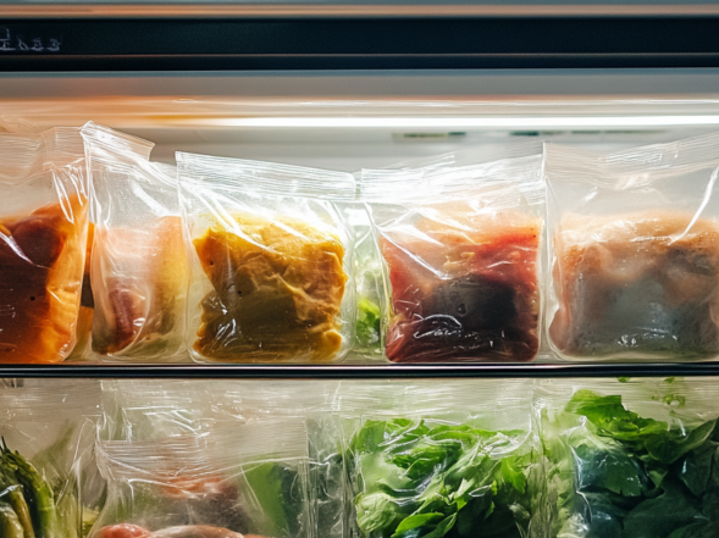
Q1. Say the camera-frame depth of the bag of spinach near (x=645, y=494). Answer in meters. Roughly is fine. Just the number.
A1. 0.75

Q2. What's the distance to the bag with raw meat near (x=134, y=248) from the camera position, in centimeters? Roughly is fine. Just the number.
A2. 77

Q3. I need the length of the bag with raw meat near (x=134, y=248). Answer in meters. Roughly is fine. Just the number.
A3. 0.21

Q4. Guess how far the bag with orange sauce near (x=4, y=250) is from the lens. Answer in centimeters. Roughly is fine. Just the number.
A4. 73

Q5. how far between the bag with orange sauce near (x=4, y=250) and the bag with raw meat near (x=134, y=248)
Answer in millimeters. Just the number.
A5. 105

